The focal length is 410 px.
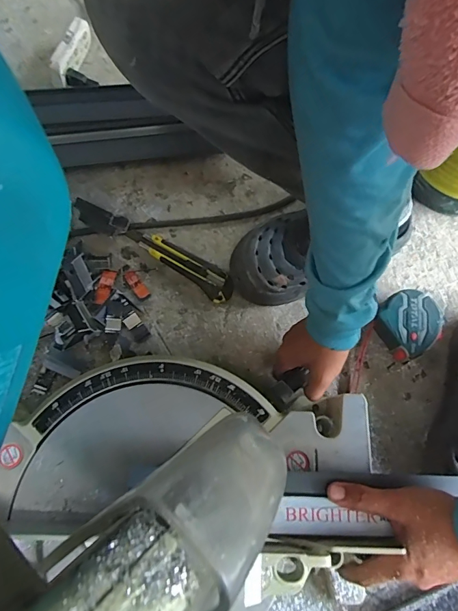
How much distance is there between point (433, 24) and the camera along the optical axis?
0.136 m

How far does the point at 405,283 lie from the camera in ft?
1.984

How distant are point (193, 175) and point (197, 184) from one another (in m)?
0.016

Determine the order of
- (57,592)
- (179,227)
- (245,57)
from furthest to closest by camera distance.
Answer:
(179,227)
(245,57)
(57,592)

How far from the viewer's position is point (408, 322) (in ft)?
1.757

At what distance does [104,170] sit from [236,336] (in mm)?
335

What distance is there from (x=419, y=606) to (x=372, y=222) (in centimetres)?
41.5

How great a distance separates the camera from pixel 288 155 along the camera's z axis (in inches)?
15.08

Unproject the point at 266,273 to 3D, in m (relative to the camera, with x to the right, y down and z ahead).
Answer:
(0.048, -0.041, 0.533)

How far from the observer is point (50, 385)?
1.717ft

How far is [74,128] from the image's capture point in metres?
0.625

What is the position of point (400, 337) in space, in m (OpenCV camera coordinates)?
(0.221, 0.042, 0.532)

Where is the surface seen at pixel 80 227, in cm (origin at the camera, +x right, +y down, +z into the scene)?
(-21.6, -11.3, 60.0)

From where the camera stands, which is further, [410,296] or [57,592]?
[410,296]

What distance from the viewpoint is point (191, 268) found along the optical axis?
1.872ft

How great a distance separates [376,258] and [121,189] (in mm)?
418

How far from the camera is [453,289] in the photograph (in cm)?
60.1

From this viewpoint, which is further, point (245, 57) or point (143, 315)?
point (143, 315)

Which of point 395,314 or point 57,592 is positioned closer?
point 57,592

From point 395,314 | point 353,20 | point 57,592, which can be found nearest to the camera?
point 57,592

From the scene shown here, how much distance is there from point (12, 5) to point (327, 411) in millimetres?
892

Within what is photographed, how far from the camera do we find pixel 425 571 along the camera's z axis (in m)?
0.345

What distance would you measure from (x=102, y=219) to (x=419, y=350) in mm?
455
